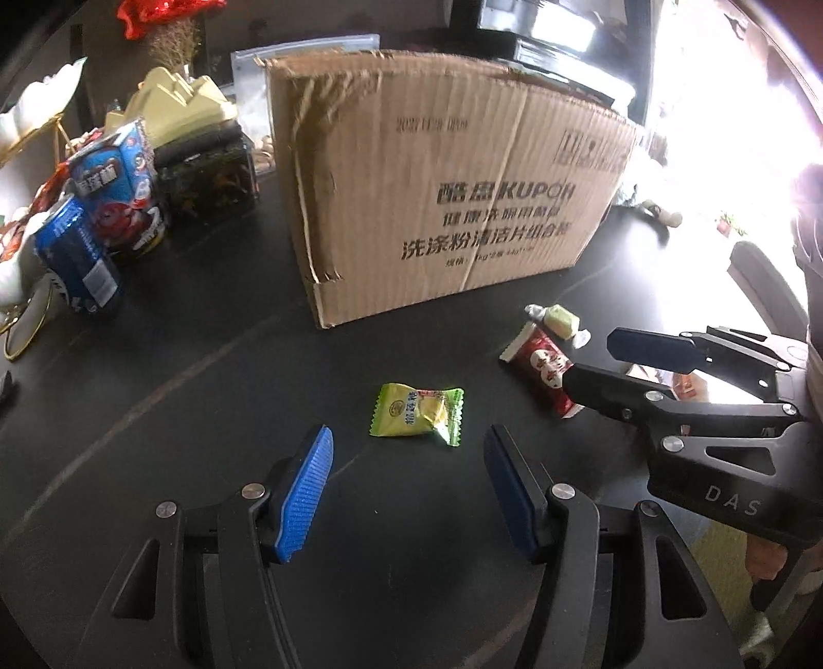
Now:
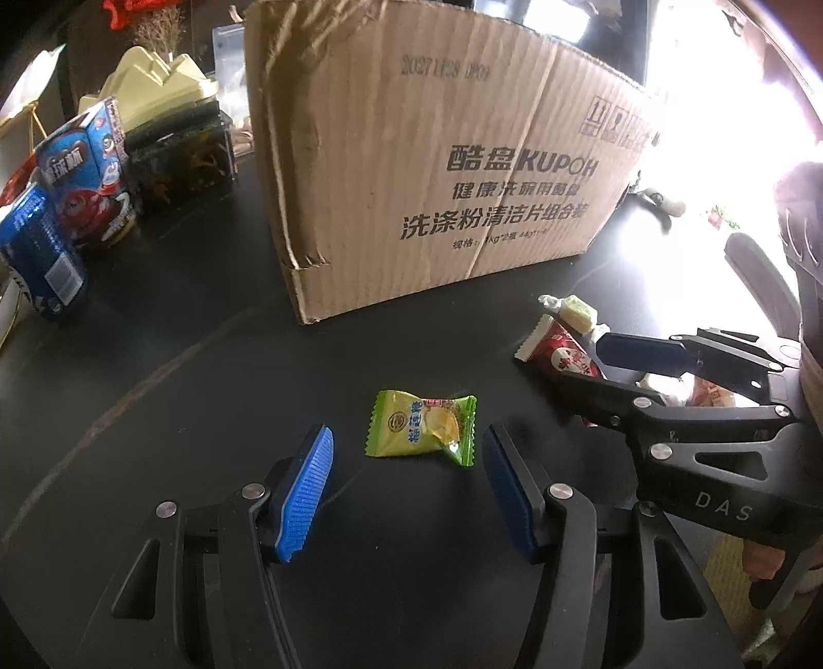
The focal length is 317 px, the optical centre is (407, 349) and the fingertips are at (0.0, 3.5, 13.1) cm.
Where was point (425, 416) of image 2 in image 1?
[419, 404]
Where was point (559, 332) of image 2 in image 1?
[538, 337]
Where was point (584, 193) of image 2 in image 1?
[565, 213]
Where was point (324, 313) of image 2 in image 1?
[339, 319]
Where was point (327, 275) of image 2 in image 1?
[341, 288]
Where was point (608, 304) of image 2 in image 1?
[593, 312]
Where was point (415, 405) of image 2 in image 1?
[411, 394]
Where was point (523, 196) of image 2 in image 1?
[506, 220]
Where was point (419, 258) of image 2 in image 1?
[418, 274]
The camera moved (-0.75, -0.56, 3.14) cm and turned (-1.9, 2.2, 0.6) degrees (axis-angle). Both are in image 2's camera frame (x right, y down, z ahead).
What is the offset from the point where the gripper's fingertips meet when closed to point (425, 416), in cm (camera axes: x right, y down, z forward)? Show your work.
In image 1: (419, 404)
Lens distortion: small
With the camera's turn undone = (419, 404) rotated by (1.9, -2.2, -0.6) degrees = (407, 393)
Parallax in y = 393 - 416 = -23 px
Pixels from centre = 393 - 349 = 44 px
Depth = (focal length · move down - pixels from centre · move ahead) / parallax = (317 · (-0.56) - 44 · 3.14) / (-23) = (-177.52 - 138.16) / (-23) = -315.68 / (-23) = 13.7 cm
Right of the camera = (x - centre x) · depth / focal length = (425 - 407) · 13.7 / 317 = 0.8 cm
Down from the camera = (y - centre y) · depth / focal length = (416 - 349) · 13.7 / 317 = 2.9 cm
Offset = (right, down, depth) - fingertips = (0.8, 2.9, 13.7) - (0.0, 3.5, 13.1) = (0.8, -0.6, 0.6) cm
Would closing now pinch that exact spot? maybe
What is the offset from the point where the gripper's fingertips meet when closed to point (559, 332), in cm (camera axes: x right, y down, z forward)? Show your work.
In image 1: (538, 337)
Lens distortion: too large to triangulate
Depth ≈ 15.9 cm
Right of the camera ≈ 8.3 cm
Down from the camera ≈ -0.9 cm
Offset = (right, down, depth) - fingertips = (8.3, -0.9, 15.9) - (0.0, 3.5, 13.1) = (8.3, -4.4, 2.8) cm
Would closing now pinch that exact spot? no
